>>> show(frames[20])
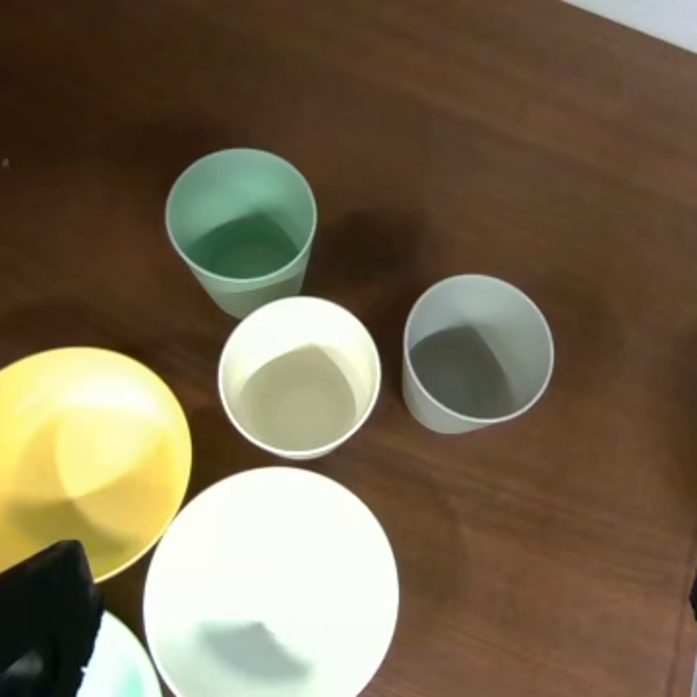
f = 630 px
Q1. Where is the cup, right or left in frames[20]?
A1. right

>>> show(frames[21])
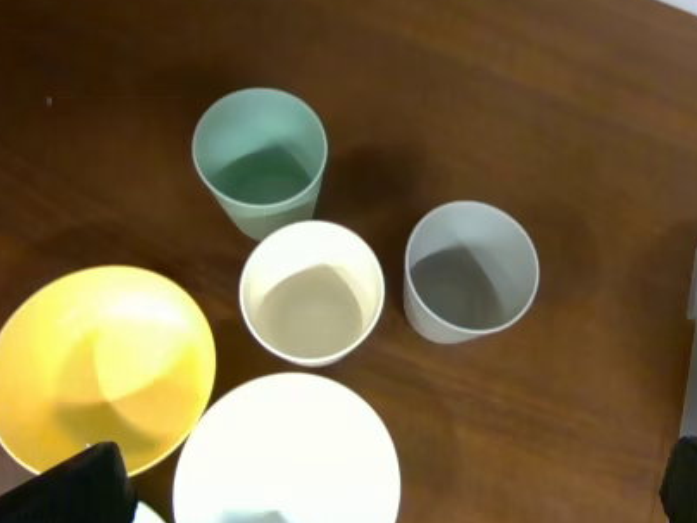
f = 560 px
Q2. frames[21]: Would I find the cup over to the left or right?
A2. right

